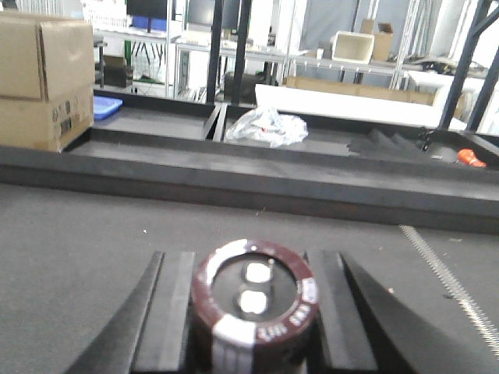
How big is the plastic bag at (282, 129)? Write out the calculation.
True span ≈ 28.3 cm
Edge pixels: (237, 121), (307, 134)
Span in the image = √((307 − 237)² + (134 − 121)²) = 71 px
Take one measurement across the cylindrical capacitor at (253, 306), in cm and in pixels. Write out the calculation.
True span ≈ 2.8 cm
Edge pixels: (192, 306), (317, 306)
Span in the image = 317 − 192 = 125 px
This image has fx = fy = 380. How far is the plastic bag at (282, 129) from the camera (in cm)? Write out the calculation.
Depth = focal length × true span ÷ span in the image = 380 × 28.3 ÷ 71 = 151.5 cm
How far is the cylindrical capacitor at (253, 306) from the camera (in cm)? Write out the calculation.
Depth = focal length × true span ÷ span in the image = 380 × 2.8 ÷ 125 = 8.5 cm
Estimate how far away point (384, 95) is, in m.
3.352
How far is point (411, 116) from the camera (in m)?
2.019
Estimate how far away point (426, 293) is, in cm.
58.5
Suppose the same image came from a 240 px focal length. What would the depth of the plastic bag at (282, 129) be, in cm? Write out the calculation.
Depth = focal length × true span ÷ span in the image = 240 × 28.3 ÷ 71 = 95.7 cm
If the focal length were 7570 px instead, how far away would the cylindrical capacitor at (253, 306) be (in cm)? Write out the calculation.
Depth = focal length × true span ÷ span in the image = 7570 × 2.8 ÷ 125 = 169.6 cm
